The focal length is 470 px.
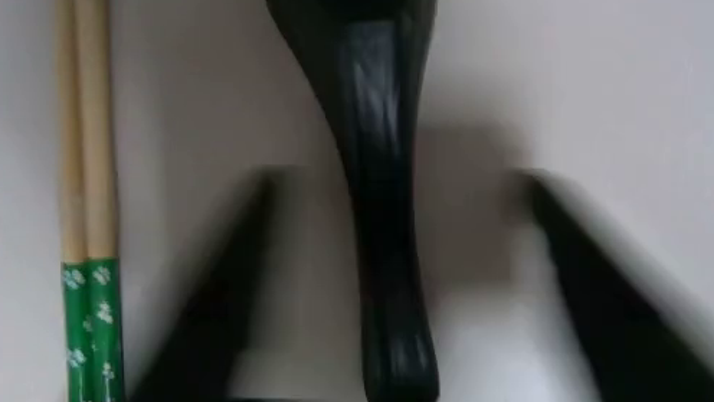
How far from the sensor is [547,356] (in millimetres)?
166

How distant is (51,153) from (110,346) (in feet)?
0.208

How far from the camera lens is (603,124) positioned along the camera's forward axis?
0.506ft

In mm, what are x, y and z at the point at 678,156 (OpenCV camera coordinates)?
(110, -15, 156)

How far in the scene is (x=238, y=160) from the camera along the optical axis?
15.4cm

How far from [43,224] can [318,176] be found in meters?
0.089

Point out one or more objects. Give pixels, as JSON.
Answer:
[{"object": "black spoon", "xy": [359, 150]}]

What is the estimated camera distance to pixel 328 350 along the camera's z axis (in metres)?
0.164

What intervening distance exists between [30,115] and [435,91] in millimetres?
127

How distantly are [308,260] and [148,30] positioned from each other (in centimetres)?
8.9

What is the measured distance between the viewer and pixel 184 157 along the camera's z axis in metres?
0.153

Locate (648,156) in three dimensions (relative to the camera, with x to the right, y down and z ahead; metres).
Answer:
(0.099, -0.015, 0.156)

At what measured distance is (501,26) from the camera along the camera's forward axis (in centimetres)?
14.7

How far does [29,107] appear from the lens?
0.148m

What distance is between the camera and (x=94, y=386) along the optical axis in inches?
5.87
